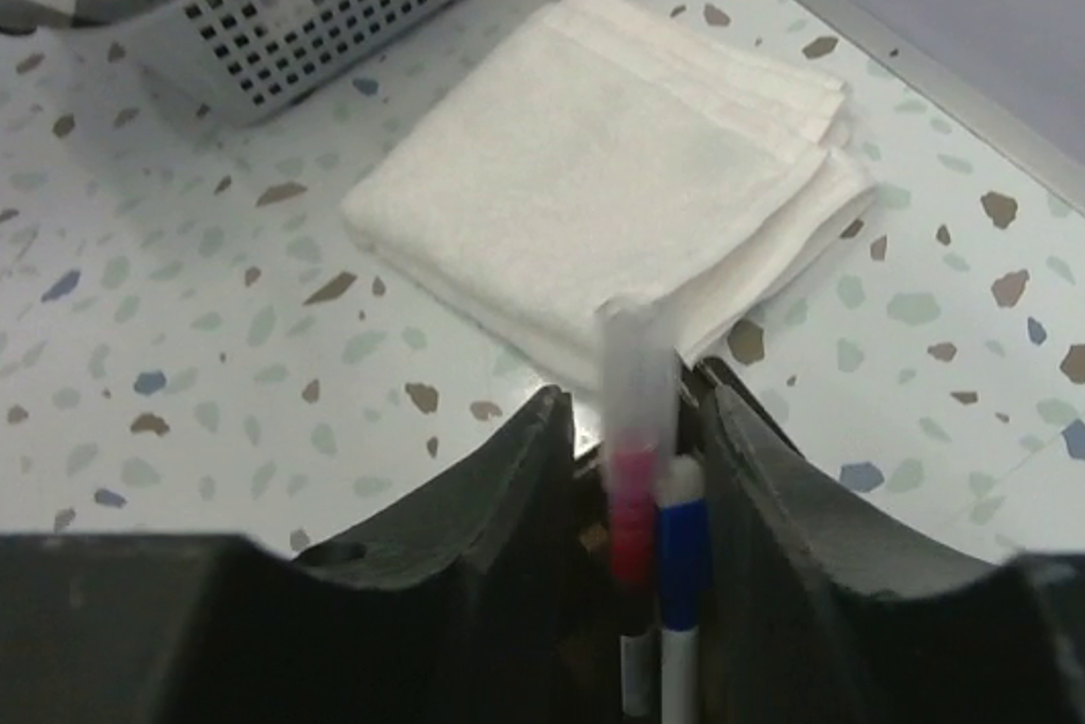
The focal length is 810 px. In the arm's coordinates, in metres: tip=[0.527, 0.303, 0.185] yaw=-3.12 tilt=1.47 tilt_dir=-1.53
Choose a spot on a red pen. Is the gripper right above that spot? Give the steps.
Red pen: pixel (630, 369)
Spot straight below the gripper: (633, 405)
Gap right in the picture ≈ 0.001 m
Gap up in the picture ≈ 0.001 m
Picture right, in the arm's axes = (cos(yaw), sin(yaw)) = (cos(-3.12), sin(-3.12)) = (-1.000, -0.022)
Picture up, in the arm's axes = (-sin(yaw), cos(yaw)) = (0.022, -1.000)
Move = gap right × picture right + gap up × picture up = 0.001 × (-1.000, -0.022) + 0.001 × (0.022, -1.000) = (-0.001, -0.001) m
New position = tip + move = (0.527, 0.303) + (-0.001, -0.001) = (0.526, 0.302) m
Distance to move = √((-0.001)² + (-0.001)²) = 0.001 m
Lined up (within 0.02 m)? 0.001 < 0.02, so yes
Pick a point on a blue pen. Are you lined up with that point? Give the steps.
Blue pen: pixel (679, 512)
Spot straight below the gripper: (633, 405)
Gap right in the picture ≈ 0.008 m
Gap up in the picture ≈ -0.020 m
Picture right, in the arm's axes = (cos(yaw), sin(yaw)) = (cos(-3.12), sin(-3.12)) = (-1.000, -0.022)
Picture up, in the arm's axes = (-sin(yaw), cos(yaw)) = (0.022, -1.000)
Move = gap right × picture right + gap up × picture up = 0.008 × (-1.000, -0.022) + (-0.020) × (0.022, -1.000) = (-0.008, 0.020) m
New position = tip + move = (0.527, 0.303) + (-0.008, 0.020) = (0.519, 0.323) m
Distance to move = √((-0.008)² + 0.020²) = 0.022 m
Lined up (within 0.02 m)? 0.022 ≥ 0.02, so no
